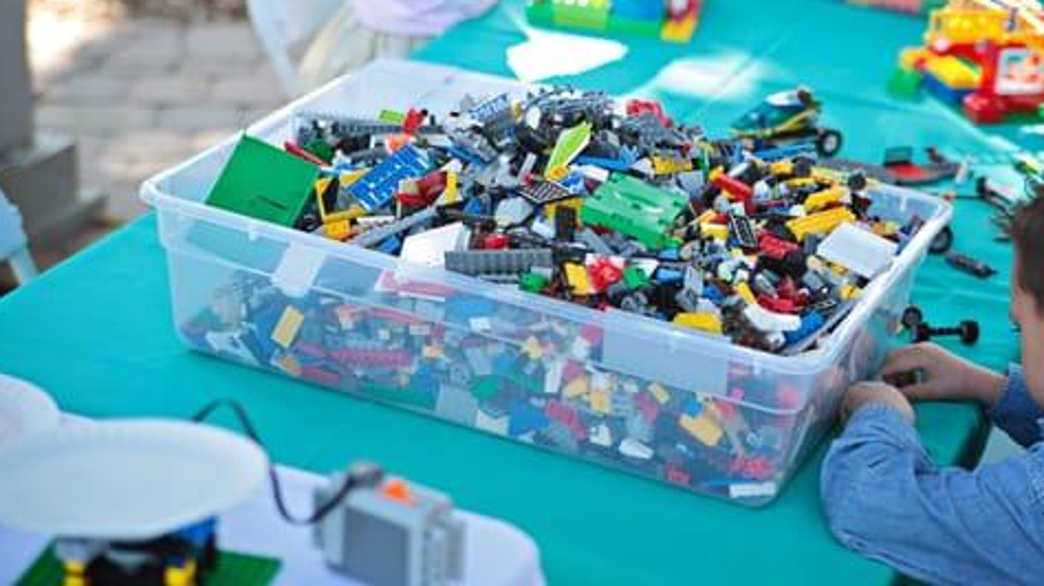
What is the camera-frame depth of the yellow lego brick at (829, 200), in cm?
181.6
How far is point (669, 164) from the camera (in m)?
1.83
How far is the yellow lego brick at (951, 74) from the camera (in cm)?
249.6
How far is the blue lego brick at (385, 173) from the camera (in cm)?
175.7
